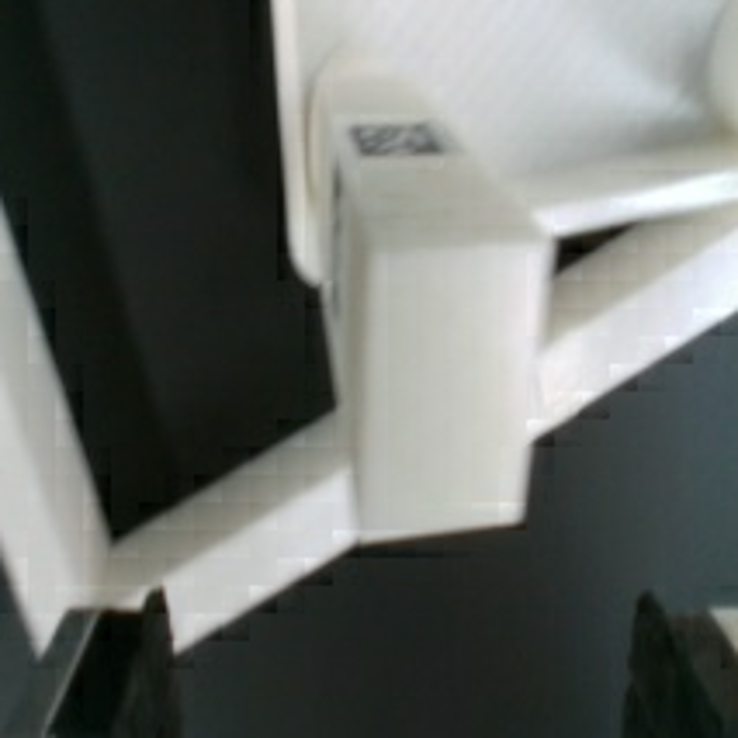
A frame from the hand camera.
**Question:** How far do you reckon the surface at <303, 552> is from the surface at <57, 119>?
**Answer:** Looks like 13.2 centimetres.

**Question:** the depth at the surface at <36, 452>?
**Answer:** Approximately 20.7 centimetres.

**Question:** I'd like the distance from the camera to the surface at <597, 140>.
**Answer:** 22.9 centimetres from the camera.

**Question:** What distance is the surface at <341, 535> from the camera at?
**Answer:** It's roughly 22.6 centimetres from the lens.

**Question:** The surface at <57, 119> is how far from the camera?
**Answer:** Estimated at 20.4 centimetres.

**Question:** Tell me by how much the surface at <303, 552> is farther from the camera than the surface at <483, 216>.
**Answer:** About 13.0 centimetres further away.

